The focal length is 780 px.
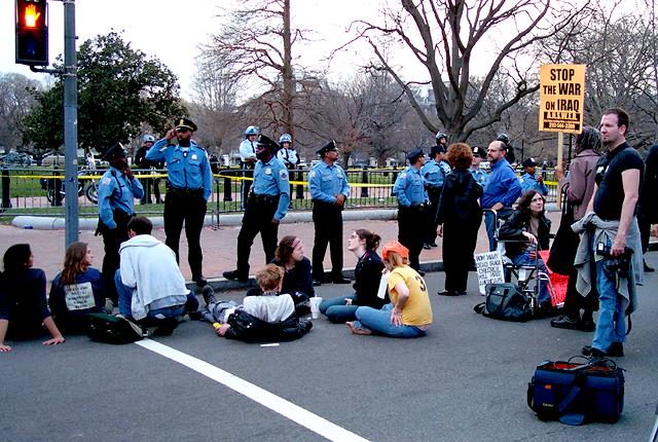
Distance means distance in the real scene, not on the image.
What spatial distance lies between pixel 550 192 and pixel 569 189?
70.0 feet

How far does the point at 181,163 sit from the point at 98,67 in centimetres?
2158

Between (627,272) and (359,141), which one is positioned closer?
(627,272)

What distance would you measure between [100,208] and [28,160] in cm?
4062

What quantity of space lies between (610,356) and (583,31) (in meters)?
20.2

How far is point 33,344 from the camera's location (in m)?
7.38

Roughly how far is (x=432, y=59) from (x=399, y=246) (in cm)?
1822

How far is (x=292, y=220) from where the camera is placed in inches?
703

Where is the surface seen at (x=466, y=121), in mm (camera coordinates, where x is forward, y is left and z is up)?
(24812, -4392, 3174)

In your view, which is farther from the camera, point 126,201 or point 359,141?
point 359,141

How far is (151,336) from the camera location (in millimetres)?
7762

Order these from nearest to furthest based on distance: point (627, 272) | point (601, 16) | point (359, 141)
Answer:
point (627, 272), point (601, 16), point (359, 141)

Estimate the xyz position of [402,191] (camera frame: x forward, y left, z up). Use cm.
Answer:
(1159, -110, 44)

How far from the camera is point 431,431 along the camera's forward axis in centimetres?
505

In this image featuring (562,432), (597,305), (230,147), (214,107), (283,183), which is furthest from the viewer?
(230,147)

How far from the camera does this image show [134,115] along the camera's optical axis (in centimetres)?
3033

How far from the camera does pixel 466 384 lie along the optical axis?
20.1 ft

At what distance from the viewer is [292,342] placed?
298 inches

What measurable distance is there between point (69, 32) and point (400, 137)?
44.2 m

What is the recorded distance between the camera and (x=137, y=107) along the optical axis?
30.4 meters

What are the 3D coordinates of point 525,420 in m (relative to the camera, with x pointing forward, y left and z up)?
(5.30, -1.34, -1.37)

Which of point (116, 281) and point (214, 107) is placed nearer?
point (116, 281)

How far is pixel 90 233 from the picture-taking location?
1498 centimetres
